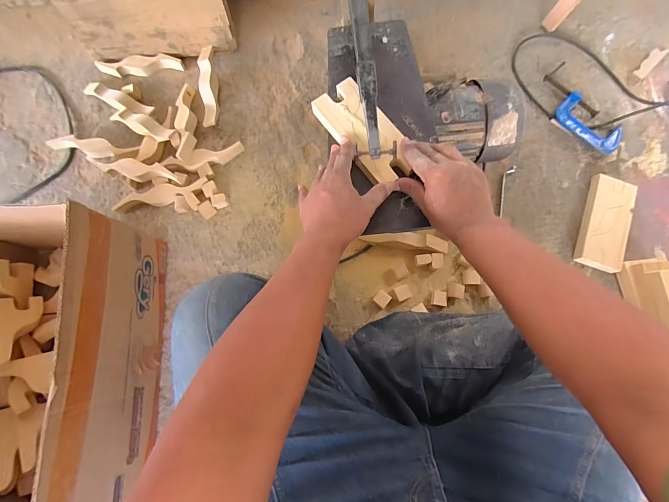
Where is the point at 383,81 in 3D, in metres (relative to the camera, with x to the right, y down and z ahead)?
(0.078, -0.270, 0.556)

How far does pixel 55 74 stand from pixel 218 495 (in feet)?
2.974

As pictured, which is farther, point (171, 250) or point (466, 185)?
point (171, 250)

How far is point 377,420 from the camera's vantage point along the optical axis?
1.274 feet

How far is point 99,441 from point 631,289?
881mm

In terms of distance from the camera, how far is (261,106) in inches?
28.97

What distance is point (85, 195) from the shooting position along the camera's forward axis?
691 mm

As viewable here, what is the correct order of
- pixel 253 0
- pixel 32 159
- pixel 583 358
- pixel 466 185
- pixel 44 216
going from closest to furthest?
pixel 583 358, pixel 466 185, pixel 44 216, pixel 32 159, pixel 253 0

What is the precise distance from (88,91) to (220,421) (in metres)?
0.772

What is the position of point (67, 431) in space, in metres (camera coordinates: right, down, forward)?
(-0.312, 0.211, 0.408)

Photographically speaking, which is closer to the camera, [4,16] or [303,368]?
[303,368]

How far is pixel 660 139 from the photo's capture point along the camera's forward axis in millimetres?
712

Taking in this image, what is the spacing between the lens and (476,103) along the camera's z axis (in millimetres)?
567

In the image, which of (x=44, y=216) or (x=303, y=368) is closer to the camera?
(x=303, y=368)

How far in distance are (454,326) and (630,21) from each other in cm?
81.6

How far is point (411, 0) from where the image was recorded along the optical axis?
0.798 meters

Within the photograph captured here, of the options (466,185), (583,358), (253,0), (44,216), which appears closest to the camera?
(583,358)

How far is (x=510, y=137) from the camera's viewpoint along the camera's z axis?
0.578 metres

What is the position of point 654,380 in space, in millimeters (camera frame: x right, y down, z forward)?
(228, 92, 248)

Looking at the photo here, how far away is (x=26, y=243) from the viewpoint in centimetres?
62.0

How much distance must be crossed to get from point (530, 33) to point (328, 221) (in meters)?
0.734

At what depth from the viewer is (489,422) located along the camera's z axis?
411 millimetres

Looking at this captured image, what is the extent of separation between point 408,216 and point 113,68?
27.46 inches
